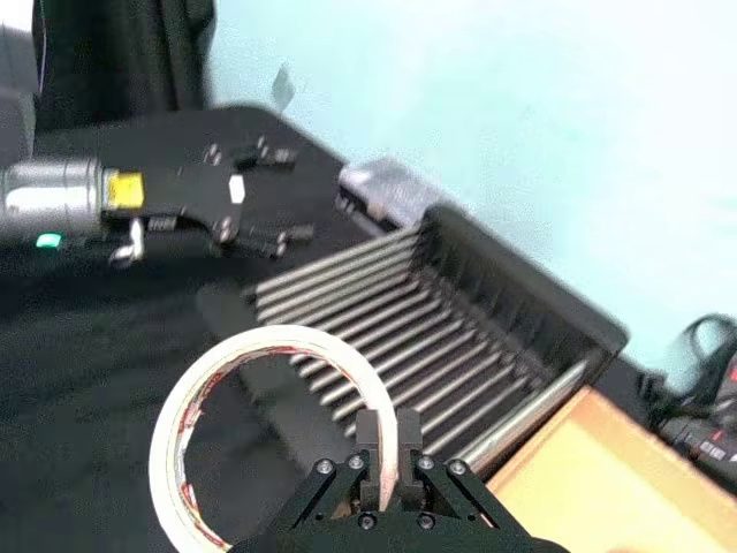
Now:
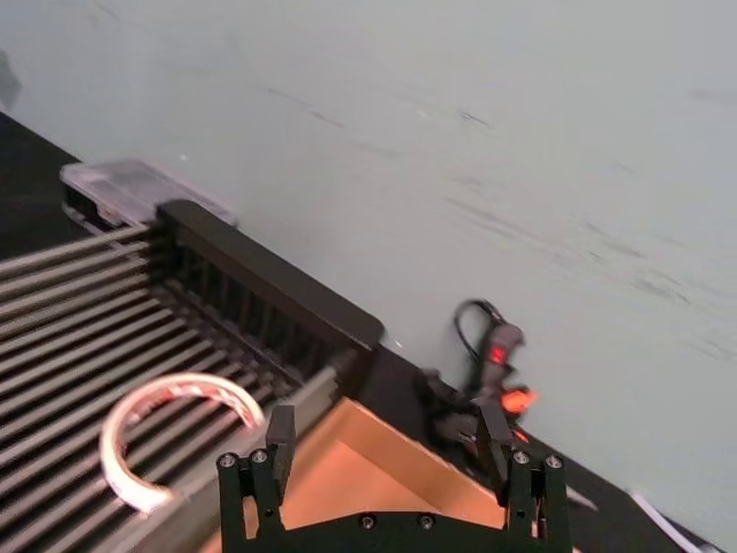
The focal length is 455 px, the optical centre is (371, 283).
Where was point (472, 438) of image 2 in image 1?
[704, 444]
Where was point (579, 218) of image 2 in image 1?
out of view
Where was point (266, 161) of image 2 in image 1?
[511, 168]
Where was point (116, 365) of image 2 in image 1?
[396, 335]
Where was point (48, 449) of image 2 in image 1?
hidden
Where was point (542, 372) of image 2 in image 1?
out of view
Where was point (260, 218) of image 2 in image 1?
[498, 216]
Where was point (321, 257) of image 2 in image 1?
[554, 256]
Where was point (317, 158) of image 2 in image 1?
[564, 169]
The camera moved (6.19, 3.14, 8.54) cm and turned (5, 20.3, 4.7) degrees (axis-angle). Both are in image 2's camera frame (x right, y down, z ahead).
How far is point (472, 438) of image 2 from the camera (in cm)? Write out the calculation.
Match in image 1: (704, 444)
Lens distortion: small
Corrected for the turn = (704, 444) rotated by (-5, -20.3, -4.7) degrees = (518, 441)
Shift in x = 518 - 472 = 46 px
Pixels from centre = 518 - 371 = 147 px
Depth = (focal length * move right - pixels from centre * move ahead) / shift = (455 * 6.19 - 147 * 8.54) / 46 = (2816.45 - 1255.38) / 46 = 1561.07 / 46 = 33.9 cm
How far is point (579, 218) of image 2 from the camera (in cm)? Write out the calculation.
Match in image 1: out of view, so can't triangulate
Estimated depth: about 30.3 cm
